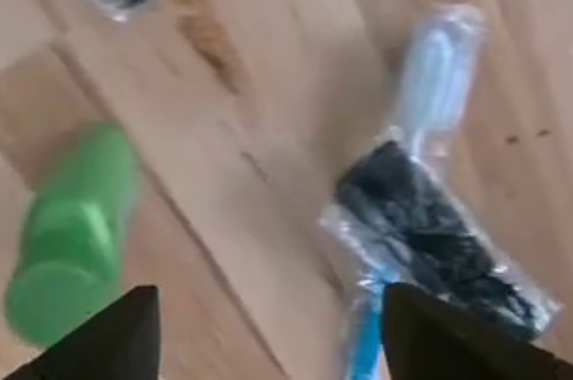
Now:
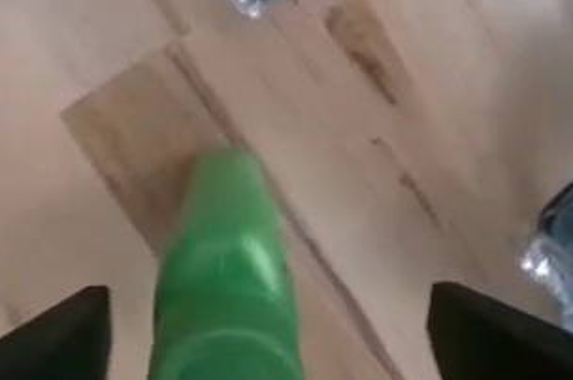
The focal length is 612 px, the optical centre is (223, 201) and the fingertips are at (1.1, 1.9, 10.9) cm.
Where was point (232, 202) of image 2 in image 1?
[85, 172]
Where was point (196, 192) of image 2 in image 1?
[64, 162]
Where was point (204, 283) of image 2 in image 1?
[53, 231]
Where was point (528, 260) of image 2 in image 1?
[325, 218]
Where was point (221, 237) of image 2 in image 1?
[69, 199]
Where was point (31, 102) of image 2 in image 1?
out of view
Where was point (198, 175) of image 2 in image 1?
[76, 146]
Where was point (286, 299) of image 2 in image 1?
[110, 245]
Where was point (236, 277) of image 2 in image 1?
[75, 228]
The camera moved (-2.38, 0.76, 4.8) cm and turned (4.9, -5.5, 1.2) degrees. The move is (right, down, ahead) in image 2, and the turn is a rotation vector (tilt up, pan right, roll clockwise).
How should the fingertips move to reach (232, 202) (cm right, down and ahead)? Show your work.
Match in image 1: (85, 172)
Lens distortion: small
Corrected for the turn = (85, 172) rotated by (-4.9, 5.5, -1.2) degrees = (146, 227)
Parallax in x = 146 - 232 = -86 px
Pixels from centre = 146 - 223 = -77 px
Depth = (focal length * move right - pixels from centre * move ahead) / parallax = (612 * (-2.38) - (-77) * 4.8) / (-86) = (-1456.56 - (-369.6)) / (-86) = -1086.96 / (-86) = 12.6 cm
Right of the camera = (x - centre x) * depth / focal length = (232 - 223) * 12.6 / 612 = 0.2 cm
Down from the camera = (y - centre y) * depth / focal length = (202 - 201) * 12.6 / 612 = 0.0 cm
From the fingertips = (right, down, depth) - fingertips = (0.2, 0.0, 12.6) - (1.1, 1.9, 10.9) = (-0.9, -1.9, 1.7) cm
Between the fingers? no
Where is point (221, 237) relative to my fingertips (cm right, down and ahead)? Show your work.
Match in image 1: (69, 199)
Lens distortion: small
Corrected for the turn = (69, 199) rotated by (-4.9, 5.5, -1.2) degrees = (130, 254)
Parallax in x = 130 - 221 = -91 px
Pixels from centre = 130 - 223 = -93 px
Depth = (focal length * move right - pixels from centre * move ahead) / parallax = (612 * (-2.38) - (-93) * 4.8) / (-91) = (-1456.56 - (-446.4)) / (-91) = -1010.16 / (-91) = 11.1 cm
Right of the camera = (x - centre x) * depth / focal length = (221 - 223) * 11.1 / 612 = 0.0 cm
Down from the camera = (y - centre y) * depth / focal length = (237 - 201) * 11.1 / 612 = 0.7 cm
From the fingertips = (right, down, depth) - fingertips = (0.0, 0.7, 11.1) - (1.1, 1.9, 10.9) = (-1.1, -1.2, 0.2) cm
Between the fingers? maybe
